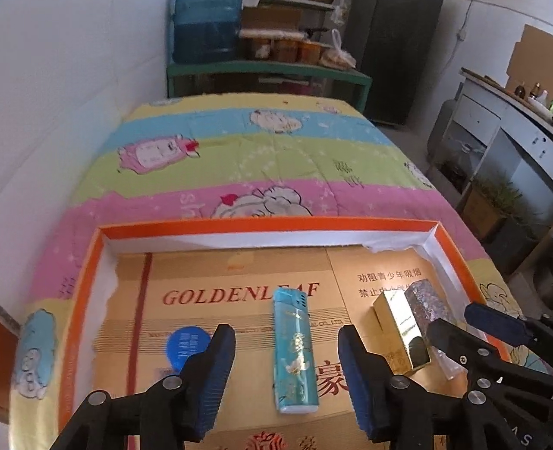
depth reading for the orange box at (250, 226): 8 inches.
the teal lighter at (294, 352) camera range: 6 inches.
nearer of the point at (381, 261) and the point at (439, 188): The point at (381, 261).
